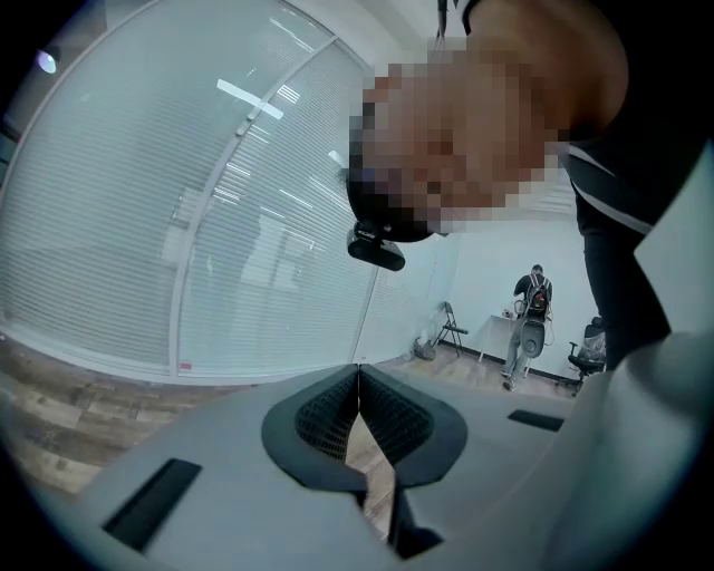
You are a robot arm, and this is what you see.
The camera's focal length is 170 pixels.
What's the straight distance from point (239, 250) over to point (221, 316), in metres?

0.284

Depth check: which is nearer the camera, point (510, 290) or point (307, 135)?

point (307, 135)

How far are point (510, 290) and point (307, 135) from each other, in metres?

3.320

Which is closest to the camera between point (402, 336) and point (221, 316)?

point (221, 316)

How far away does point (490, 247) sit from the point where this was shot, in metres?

2.520

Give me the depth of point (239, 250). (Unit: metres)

0.596

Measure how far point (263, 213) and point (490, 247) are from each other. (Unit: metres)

3.395

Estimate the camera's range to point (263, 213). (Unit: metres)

0.633

